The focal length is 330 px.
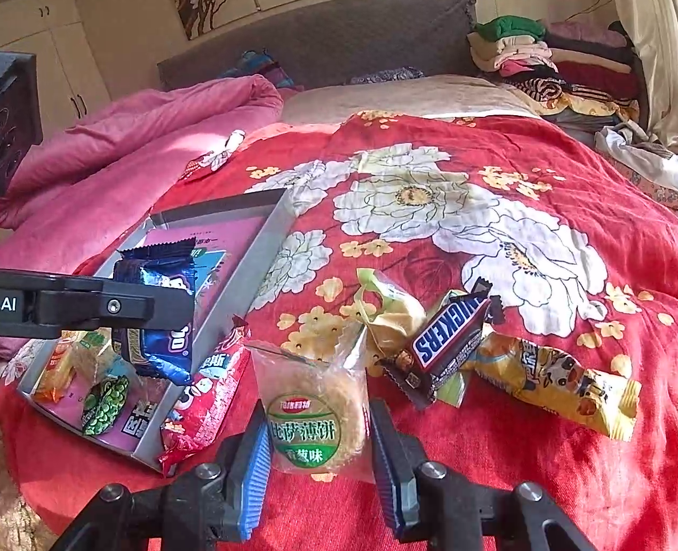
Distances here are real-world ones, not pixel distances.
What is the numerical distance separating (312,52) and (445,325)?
6.918 ft

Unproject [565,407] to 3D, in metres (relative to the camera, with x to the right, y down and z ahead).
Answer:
(0.107, 0.056, 0.116)

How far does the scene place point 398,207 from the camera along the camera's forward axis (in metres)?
0.324

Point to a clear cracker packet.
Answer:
[310, 414]

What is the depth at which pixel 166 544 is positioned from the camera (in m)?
0.040

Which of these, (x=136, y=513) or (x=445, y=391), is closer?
(x=136, y=513)

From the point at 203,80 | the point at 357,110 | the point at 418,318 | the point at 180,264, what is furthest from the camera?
the point at 203,80

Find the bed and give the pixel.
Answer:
(592, 484)

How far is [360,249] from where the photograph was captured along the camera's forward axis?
27.3 centimetres

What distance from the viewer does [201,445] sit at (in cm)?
15.7

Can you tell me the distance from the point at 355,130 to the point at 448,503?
0.651 meters

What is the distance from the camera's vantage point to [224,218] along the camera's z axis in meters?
0.384

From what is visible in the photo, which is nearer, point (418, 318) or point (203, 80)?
point (418, 318)

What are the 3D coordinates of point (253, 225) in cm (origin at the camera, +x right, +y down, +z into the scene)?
(-9.6, -5.8, 35.8)

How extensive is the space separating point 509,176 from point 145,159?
2.304 feet

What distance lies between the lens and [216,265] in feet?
1.034

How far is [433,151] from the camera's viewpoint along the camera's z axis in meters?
0.443

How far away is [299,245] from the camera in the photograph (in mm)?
313

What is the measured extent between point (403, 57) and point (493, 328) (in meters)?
1.987
